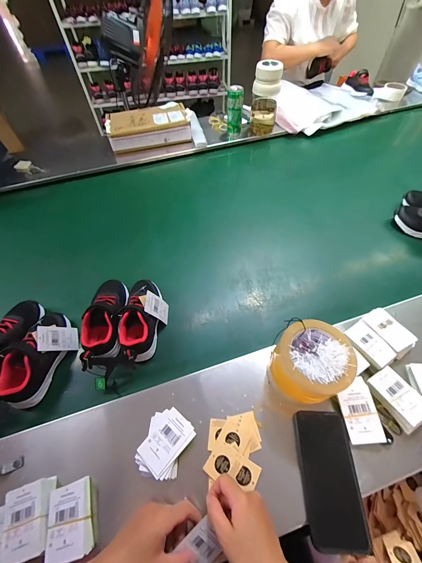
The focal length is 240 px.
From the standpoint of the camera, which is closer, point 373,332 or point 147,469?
point 147,469

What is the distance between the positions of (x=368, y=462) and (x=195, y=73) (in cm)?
239.5

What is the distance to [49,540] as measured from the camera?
0.32 m

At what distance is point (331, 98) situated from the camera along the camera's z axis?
1044 mm

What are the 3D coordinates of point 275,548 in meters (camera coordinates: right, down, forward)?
(0.076, 0.311, 0.283)

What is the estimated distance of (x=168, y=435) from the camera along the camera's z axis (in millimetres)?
379

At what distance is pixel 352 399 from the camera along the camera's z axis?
0.39 m

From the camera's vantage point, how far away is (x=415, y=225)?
24.90 inches

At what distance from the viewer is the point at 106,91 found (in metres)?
1.78

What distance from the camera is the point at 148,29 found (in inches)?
44.45

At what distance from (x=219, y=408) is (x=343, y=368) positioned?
213mm

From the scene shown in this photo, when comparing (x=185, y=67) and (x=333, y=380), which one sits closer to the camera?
(x=333, y=380)

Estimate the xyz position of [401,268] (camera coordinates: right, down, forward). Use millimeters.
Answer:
(514, -34, 652)

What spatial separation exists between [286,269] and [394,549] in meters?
0.52

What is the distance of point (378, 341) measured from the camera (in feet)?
1.44

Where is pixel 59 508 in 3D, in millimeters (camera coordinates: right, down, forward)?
(-212, 318, 339)

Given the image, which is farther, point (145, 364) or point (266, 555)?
point (145, 364)

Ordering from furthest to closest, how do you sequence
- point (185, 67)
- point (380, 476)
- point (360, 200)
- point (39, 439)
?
point (185, 67) > point (360, 200) > point (39, 439) > point (380, 476)

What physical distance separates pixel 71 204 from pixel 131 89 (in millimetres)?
772

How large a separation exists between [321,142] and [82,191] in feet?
3.18

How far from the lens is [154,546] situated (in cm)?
28.4

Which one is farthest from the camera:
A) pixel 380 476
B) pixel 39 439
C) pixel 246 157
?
pixel 246 157

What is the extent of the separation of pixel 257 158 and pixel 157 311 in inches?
32.65
